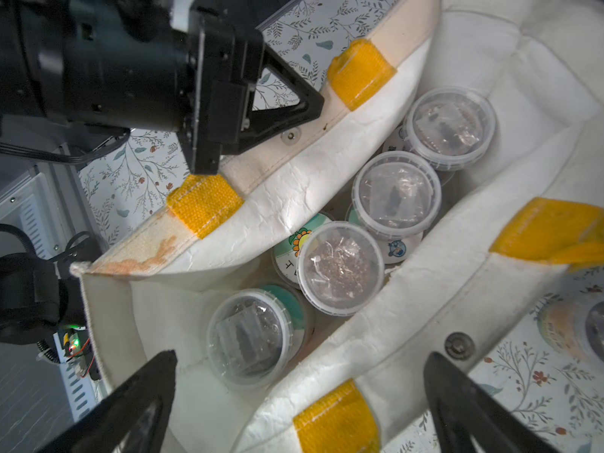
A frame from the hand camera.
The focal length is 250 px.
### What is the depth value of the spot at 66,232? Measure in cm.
44.7 centimeters.

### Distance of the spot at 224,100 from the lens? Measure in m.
0.118 meters.

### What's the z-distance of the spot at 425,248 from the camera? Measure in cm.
17.4 centimeters.

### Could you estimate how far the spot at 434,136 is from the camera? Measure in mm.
219 millimeters.

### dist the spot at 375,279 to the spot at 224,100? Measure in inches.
6.0 inches.

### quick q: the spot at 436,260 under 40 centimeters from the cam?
Yes.

